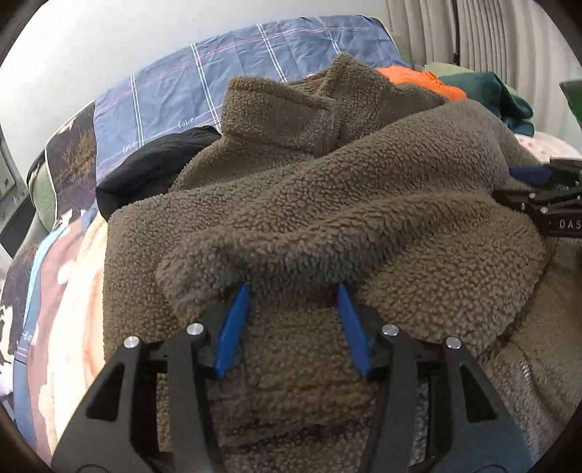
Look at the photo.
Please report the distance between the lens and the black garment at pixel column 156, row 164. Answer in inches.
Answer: 9.5
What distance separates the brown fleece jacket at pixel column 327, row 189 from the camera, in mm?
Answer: 139
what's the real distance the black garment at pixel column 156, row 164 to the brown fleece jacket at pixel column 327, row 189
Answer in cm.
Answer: 22.9
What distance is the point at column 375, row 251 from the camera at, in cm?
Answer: 11.6
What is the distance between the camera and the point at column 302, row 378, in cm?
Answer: 8.4
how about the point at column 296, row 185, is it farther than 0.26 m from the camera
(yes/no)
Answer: No.
